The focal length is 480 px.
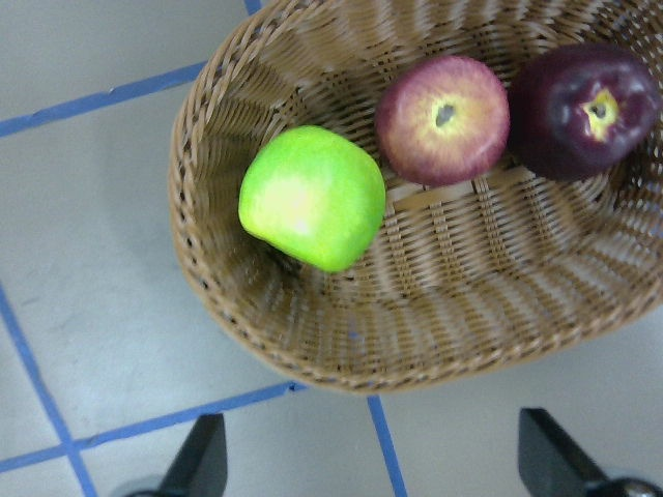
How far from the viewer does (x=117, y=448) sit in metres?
0.370

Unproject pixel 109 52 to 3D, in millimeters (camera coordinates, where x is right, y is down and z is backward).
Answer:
(-149, -126, -312)

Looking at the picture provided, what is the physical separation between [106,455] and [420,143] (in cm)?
33.3

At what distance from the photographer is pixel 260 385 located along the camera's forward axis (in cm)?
36.4

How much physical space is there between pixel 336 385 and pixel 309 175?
13.4cm

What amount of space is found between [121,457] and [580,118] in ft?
1.295

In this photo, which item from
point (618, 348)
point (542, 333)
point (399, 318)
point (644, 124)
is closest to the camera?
point (644, 124)

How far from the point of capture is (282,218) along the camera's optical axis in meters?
0.243

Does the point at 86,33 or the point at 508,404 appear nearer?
the point at 86,33

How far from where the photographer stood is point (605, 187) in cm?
33.7

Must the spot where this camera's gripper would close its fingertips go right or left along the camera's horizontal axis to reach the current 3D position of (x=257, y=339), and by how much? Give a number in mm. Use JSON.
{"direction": "left", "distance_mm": 59}

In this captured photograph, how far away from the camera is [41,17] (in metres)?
0.305

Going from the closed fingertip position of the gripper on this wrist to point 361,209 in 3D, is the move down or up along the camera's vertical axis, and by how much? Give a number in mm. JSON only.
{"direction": "up", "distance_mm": 78}

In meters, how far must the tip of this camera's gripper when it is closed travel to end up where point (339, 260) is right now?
0.109

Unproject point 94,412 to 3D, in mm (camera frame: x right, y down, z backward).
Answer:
(-185, 127, -363)

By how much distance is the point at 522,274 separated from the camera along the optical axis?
33.6 centimetres

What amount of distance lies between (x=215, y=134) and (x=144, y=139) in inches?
3.05

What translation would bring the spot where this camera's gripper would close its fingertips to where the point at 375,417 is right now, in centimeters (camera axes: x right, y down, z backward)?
(1.9, 7.5, -21.3)

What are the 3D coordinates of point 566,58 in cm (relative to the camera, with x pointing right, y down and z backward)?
(12.1, -9.9, -25.3)

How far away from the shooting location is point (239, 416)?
0.368 m

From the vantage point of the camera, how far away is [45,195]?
328 mm

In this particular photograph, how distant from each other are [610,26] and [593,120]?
0.332 ft

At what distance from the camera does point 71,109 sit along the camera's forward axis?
12.51 inches

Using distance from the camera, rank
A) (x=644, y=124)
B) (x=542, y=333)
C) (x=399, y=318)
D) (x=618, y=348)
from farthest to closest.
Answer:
(x=618, y=348), (x=399, y=318), (x=542, y=333), (x=644, y=124)

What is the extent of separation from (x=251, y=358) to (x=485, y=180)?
21.3 cm

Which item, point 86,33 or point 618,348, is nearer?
point 86,33

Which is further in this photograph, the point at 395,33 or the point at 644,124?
the point at 395,33
